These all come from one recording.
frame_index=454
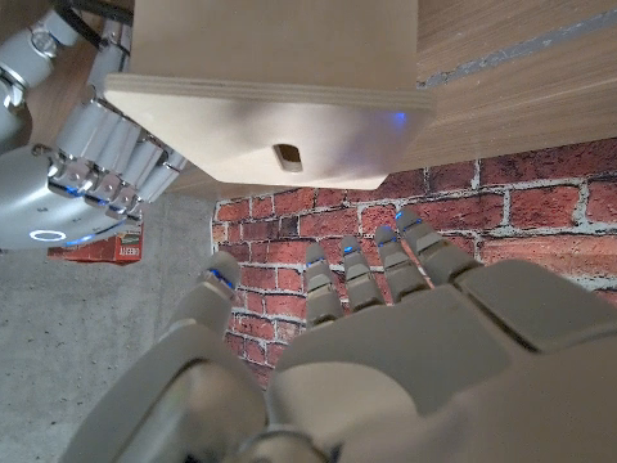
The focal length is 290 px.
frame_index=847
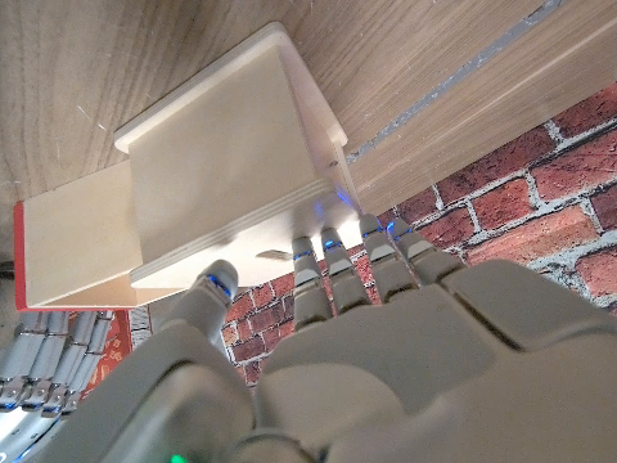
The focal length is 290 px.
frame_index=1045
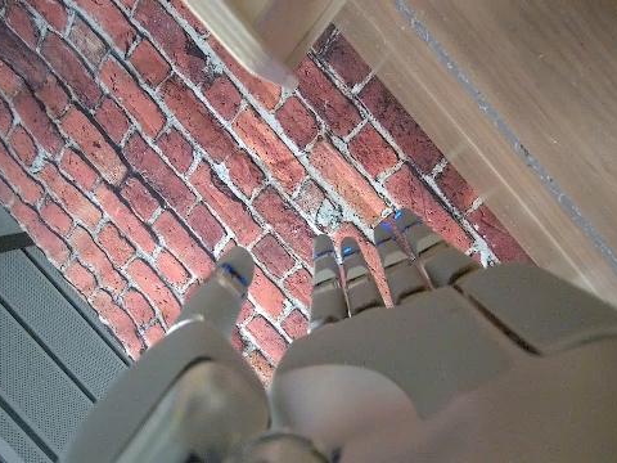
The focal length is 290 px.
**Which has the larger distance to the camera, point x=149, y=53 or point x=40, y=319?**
Point x=40, y=319, I'd say.

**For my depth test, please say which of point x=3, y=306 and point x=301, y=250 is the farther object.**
Point x=3, y=306, I'd say.

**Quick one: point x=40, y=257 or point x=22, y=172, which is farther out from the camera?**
It's point x=40, y=257.

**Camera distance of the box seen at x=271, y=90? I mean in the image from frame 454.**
The camera is 13.5 cm from the box seen at x=271, y=90.

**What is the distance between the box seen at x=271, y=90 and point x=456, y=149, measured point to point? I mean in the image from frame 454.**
Looks like 41.6 cm.

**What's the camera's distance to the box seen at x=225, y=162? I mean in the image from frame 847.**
Roughly 16.3 cm.

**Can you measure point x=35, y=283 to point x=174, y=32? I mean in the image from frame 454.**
That's roughly 92.8 cm.

